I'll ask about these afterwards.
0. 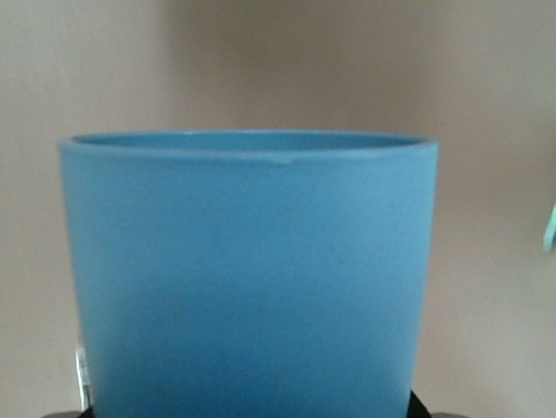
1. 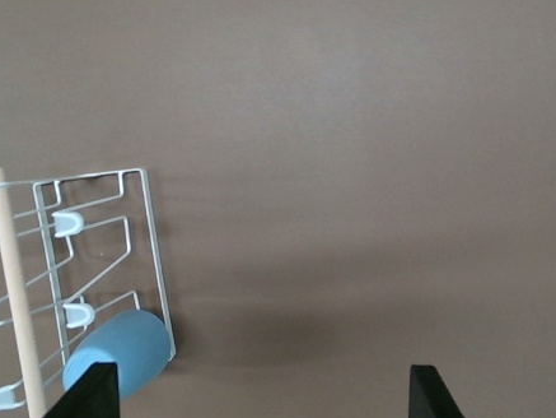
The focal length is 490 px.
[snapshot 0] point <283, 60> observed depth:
402 mm.
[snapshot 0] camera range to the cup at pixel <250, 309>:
82 mm.
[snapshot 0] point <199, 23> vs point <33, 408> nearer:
Point <199, 23>.
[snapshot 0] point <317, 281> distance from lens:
82 mm.
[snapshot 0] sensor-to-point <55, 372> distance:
488 mm.
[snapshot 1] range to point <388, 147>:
540 mm.
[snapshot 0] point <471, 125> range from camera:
480 mm.
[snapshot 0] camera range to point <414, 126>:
464 mm.
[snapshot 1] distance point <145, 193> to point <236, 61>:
181 mm.
